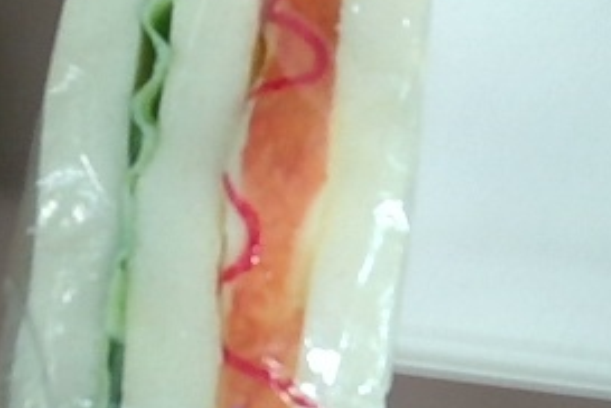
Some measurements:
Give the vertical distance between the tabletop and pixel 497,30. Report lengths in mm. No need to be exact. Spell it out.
zero millimetres
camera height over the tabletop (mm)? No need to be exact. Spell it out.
three hundred sixty-four millimetres
